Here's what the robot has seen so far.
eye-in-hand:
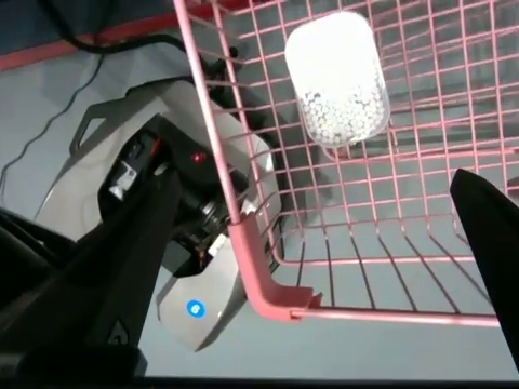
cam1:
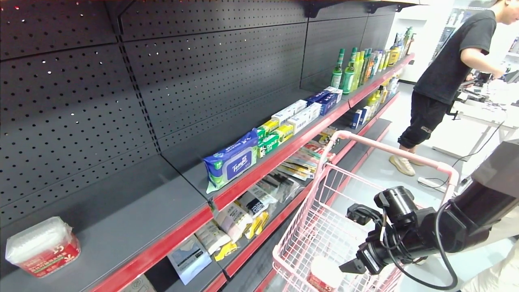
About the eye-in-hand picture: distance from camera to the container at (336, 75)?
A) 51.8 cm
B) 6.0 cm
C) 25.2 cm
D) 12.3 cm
C) 25.2 cm
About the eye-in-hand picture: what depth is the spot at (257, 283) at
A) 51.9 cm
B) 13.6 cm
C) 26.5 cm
C) 26.5 cm
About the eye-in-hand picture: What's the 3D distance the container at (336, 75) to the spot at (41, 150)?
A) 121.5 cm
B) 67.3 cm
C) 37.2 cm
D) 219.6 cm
A) 121.5 cm
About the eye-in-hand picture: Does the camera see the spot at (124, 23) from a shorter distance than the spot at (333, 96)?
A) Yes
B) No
B) No
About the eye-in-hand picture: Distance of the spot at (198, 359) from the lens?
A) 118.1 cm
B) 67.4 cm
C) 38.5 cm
A) 118.1 cm
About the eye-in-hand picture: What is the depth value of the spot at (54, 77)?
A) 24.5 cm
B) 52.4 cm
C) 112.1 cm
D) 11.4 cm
C) 112.1 cm
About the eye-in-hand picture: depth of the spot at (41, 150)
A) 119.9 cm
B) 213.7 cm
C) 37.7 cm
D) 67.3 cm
A) 119.9 cm
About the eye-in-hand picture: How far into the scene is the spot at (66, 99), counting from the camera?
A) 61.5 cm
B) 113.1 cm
B) 113.1 cm
